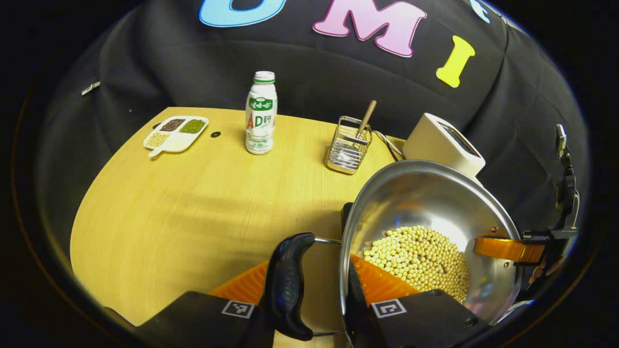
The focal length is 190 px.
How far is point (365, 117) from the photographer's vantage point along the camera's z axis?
0.401 m

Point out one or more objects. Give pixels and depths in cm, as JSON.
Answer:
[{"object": "steel pot", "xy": [435, 207], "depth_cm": 20.6}, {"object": "white drink bottle", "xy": [261, 114], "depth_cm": 33.4}, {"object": "wooden table", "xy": [175, 218], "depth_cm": 24.9}, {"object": "stick", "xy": [366, 118], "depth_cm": 40.0}]

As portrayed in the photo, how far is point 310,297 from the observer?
204 mm

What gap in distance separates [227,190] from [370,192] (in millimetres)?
266

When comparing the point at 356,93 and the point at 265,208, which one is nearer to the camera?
the point at 265,208

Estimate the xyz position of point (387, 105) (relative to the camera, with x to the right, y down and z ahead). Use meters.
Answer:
(0.304, -0.303, 0.627)

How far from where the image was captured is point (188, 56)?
0.385 m

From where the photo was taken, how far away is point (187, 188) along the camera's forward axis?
0.300m

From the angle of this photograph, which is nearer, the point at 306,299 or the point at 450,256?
the point at 450,256

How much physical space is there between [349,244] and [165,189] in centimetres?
35.8

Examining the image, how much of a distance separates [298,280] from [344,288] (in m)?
0.026

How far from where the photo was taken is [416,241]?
186mm

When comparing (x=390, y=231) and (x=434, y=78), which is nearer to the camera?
(x=390, y=231)

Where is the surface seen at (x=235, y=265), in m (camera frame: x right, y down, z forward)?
(-0.108, 0.149, 0.220)

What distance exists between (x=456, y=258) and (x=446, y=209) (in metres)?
0.084

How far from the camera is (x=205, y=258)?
0.215 m

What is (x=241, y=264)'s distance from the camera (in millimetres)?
224

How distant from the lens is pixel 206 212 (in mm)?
274
